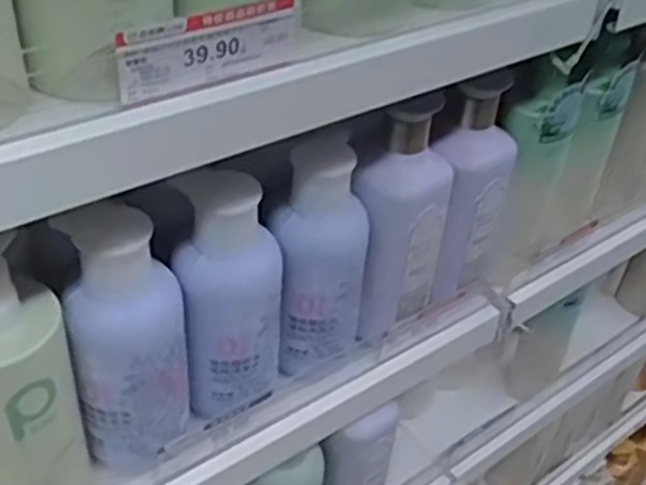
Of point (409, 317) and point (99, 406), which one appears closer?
point (99, 406)

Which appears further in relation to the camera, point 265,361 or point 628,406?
point 628,406

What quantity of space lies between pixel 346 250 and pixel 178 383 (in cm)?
15.6

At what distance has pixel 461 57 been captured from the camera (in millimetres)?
560

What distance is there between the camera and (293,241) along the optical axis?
0.58m

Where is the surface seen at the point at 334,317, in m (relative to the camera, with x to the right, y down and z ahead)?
(0.009, 0.059, 0.625)

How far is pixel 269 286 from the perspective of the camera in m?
0.57

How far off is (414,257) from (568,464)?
834mm

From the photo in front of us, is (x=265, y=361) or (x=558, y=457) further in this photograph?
(x=558, y=457)

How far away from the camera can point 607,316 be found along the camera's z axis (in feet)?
3.83

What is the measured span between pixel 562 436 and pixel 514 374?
0.914 ft

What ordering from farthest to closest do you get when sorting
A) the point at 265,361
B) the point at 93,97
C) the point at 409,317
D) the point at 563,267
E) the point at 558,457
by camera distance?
the point at 558,457, the point at 563,267, the point at 409,317, the point at 265,361, the point at 93,97

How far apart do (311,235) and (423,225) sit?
98 millimetres

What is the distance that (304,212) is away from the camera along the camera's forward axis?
0.58 metres

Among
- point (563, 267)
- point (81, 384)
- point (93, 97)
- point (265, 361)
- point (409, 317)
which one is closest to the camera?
point (93, 97)

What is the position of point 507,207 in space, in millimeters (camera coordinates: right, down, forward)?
(161, -30, 692)

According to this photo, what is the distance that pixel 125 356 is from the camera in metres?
0.51

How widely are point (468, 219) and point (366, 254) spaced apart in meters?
0.12

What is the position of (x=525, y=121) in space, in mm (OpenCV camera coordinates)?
(169, -100, 659)

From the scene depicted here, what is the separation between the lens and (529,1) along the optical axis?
0.53 metres

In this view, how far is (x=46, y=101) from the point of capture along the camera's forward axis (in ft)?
1.27

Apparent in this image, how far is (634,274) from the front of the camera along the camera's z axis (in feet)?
3.77

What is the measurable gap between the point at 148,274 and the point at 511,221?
0.35 meters
